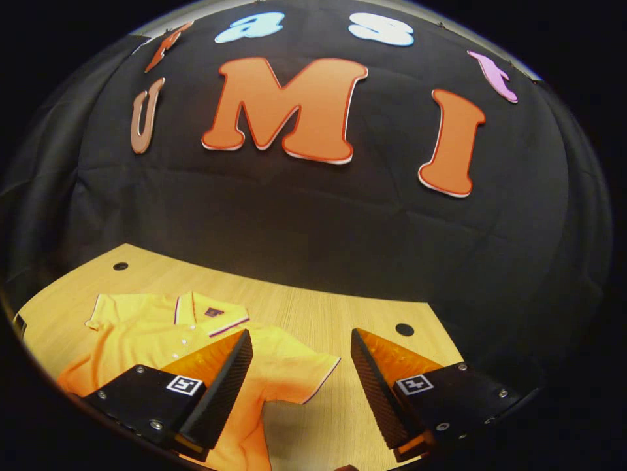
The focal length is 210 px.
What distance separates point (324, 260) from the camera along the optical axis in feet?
1.723

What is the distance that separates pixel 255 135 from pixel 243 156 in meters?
0.061

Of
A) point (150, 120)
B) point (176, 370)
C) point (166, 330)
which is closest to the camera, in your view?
point (176, 370)

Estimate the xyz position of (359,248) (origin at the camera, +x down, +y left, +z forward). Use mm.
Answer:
(37, -113, 501)

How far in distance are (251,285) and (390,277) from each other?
1.257 feet

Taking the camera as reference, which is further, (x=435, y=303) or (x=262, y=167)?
(x=435, y=303)

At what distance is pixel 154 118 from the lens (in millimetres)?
378

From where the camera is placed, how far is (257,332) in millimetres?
368

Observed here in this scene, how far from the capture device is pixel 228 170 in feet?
1.448

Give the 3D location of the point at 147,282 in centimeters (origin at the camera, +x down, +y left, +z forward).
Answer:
(14.3, 44.3, 41.9)

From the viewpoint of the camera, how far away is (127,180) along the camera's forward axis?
0.474 metres

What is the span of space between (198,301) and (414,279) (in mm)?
563

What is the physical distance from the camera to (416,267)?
50.7cm

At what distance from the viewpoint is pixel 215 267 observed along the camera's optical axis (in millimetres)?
575

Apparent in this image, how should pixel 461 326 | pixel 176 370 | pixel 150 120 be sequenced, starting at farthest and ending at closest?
pixel 461 326 > pixel 150 120 > pixel 176 370

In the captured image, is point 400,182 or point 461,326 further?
point 461,326

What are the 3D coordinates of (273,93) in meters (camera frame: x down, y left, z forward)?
(-0.347, 0.078, 0.345)

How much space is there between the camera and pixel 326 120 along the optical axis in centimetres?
37.1

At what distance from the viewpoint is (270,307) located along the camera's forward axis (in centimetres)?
46.9

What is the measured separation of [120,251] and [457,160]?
3.542ft

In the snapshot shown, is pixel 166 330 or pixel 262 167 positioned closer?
pixel 166 330

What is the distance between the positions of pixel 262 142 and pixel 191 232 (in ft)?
1.159

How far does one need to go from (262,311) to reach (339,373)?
239 millimetres
